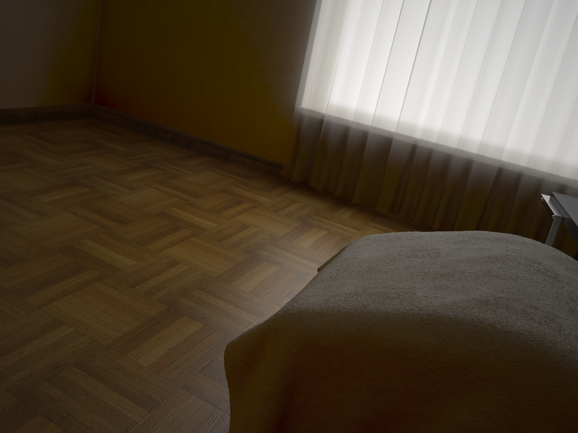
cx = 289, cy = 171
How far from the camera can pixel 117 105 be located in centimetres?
366

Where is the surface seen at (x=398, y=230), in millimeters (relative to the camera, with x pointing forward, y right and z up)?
(2664, 587, -314)

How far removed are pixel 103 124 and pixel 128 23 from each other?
0.74 m

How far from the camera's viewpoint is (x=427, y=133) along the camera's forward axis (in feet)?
8.59

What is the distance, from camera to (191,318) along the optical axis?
1.55 metres

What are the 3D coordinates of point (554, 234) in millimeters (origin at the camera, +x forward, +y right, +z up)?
(1663, 886, -211)

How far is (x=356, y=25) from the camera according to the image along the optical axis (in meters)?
2.68

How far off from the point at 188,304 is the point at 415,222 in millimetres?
1599

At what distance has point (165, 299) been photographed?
1.63m

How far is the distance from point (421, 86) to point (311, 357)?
1907mm

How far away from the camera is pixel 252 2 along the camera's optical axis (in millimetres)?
3039

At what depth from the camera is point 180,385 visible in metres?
1.27

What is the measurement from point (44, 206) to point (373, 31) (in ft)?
6.00

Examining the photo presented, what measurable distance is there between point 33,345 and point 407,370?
3.23 feet

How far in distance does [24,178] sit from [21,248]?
73cm

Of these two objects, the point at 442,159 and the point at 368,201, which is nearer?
the point at 442,159

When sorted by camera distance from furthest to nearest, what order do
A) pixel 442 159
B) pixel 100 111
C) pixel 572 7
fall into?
1. pixel 100 111
2. pixel 442 159
3. pixel 572 7

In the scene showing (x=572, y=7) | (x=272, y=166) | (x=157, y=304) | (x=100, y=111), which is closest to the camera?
(x=157, y=304)

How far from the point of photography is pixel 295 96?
302cm

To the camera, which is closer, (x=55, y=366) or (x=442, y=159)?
(x=55, y=366)

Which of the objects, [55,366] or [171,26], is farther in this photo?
[171,26]

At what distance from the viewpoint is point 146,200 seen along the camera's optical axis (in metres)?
2.39

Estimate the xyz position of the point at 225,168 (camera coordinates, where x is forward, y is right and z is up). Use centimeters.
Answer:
(315, -40, 2)
